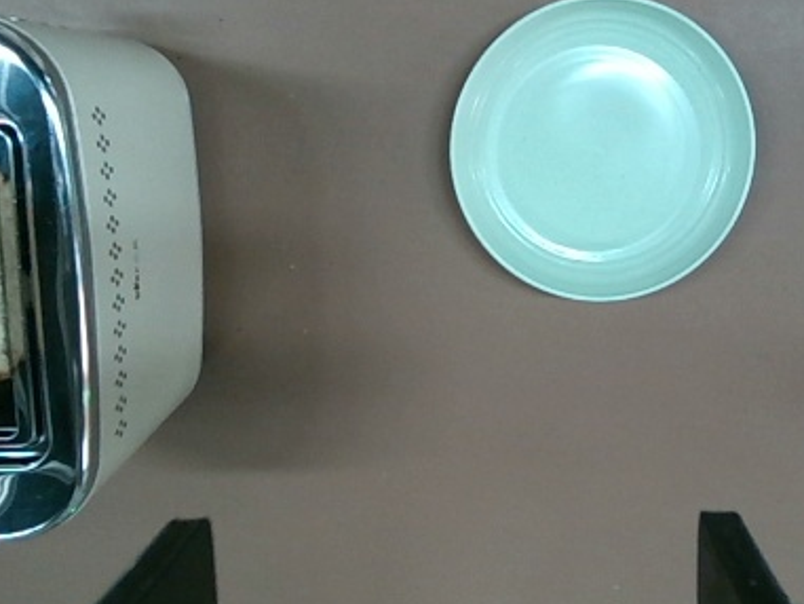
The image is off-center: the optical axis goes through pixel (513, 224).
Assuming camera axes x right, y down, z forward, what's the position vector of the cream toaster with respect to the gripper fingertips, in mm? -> -187, -54, 255
